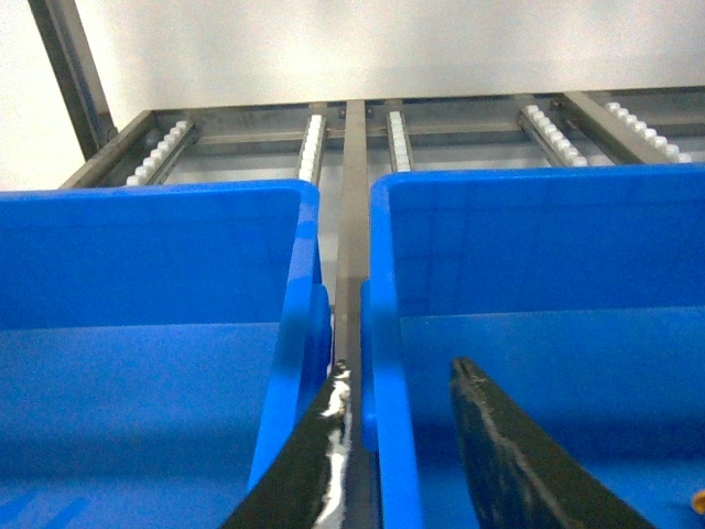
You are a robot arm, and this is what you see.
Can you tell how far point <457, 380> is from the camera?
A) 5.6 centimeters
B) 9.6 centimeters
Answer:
B)
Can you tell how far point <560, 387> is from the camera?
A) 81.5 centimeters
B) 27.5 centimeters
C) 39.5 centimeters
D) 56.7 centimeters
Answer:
C)
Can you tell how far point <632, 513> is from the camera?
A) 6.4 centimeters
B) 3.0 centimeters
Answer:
A)
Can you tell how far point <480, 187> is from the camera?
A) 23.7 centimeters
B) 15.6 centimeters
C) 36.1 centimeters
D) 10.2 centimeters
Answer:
C)
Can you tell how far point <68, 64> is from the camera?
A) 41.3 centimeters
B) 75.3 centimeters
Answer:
B)
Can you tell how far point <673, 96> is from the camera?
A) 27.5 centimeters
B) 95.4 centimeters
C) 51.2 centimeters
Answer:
B)
